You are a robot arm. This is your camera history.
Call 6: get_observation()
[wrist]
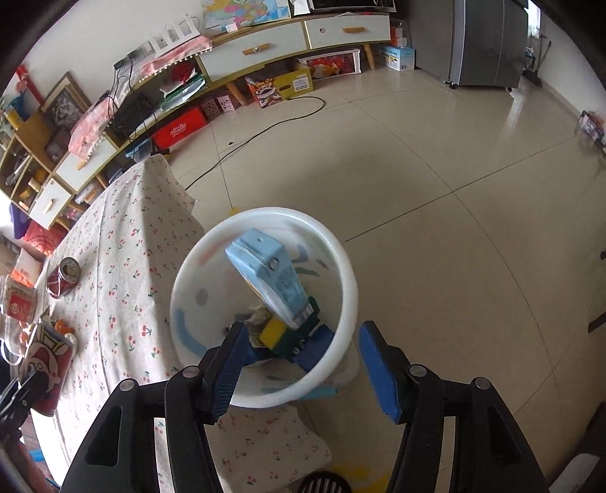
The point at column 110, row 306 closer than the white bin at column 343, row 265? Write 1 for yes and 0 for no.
0
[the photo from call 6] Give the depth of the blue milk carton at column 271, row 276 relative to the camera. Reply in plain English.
About 0.196 m from the camera.
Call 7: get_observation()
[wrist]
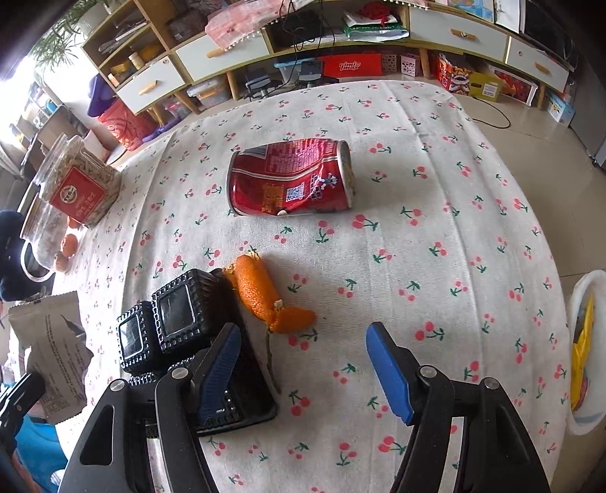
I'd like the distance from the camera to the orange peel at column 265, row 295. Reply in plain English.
About 0.138 m.
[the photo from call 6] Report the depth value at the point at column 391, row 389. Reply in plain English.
It's 0.070 m away.
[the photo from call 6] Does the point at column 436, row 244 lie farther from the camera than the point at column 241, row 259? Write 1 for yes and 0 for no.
1
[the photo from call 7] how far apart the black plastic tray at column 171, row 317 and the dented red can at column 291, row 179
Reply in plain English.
About 0.122 m, straight-line.
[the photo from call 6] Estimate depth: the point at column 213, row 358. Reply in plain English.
I'd say 0.085 m.
